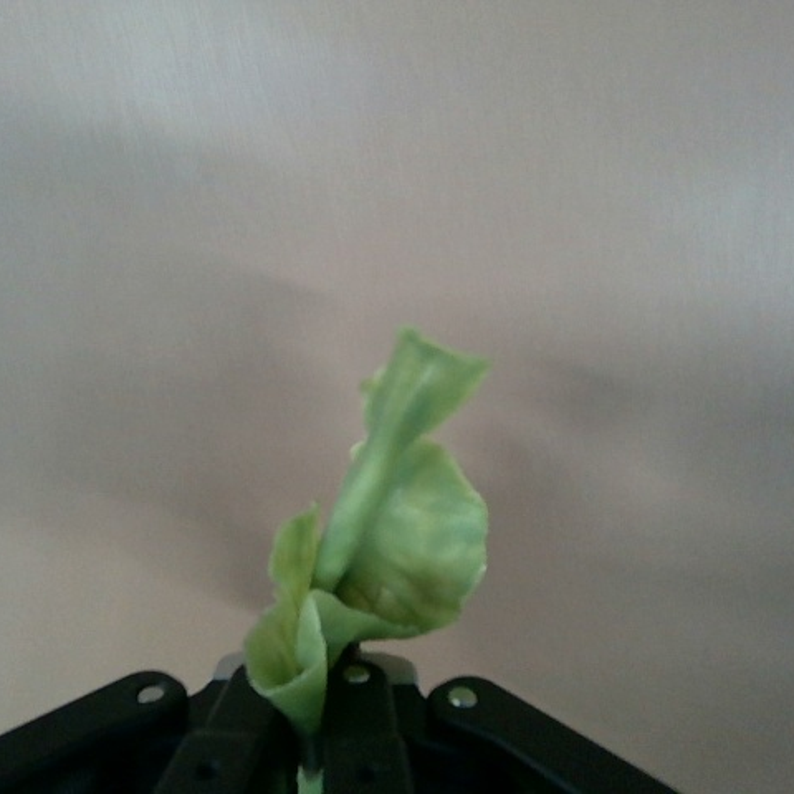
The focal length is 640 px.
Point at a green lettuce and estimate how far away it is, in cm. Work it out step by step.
Pixel: (391, 571)
Edge pixels: (331, 512), (470, 592)
Size in pixels = √((470 − 331)² + (592 − 512)²) = 160 px
True size ≈ 4.2 cm
Depth = focal length × true size / size in pixels = 640 × 4.2 / 160 = 16.8 cm
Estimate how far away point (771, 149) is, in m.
0.178
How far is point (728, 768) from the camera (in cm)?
23.3
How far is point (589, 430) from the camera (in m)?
0.206
